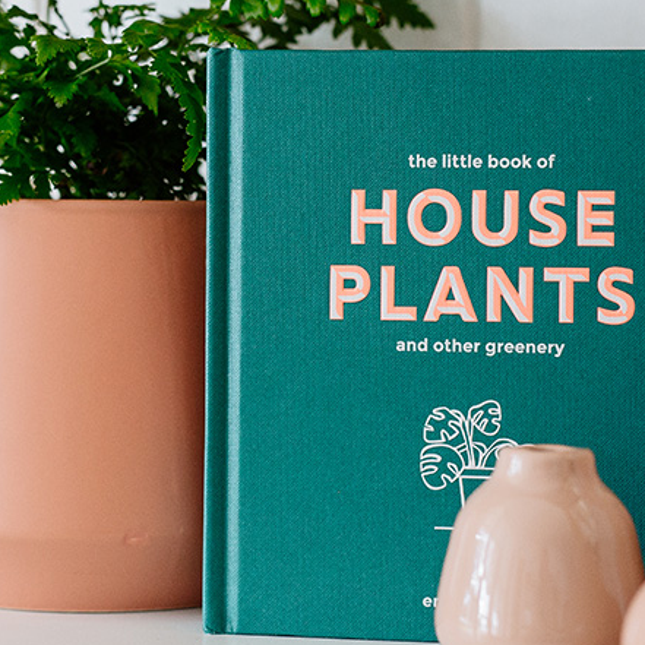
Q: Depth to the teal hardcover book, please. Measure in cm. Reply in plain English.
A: I'd estimate 65.0 centimeters.
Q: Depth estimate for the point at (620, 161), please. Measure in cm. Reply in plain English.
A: That's 64.4 centimeters.
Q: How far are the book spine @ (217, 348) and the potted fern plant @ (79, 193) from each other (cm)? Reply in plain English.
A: Just about 7.8 centimeters.
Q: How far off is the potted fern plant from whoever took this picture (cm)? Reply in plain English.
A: That's 70.4 centimeters.
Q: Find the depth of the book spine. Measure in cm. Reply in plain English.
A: 66.4 centimeters.
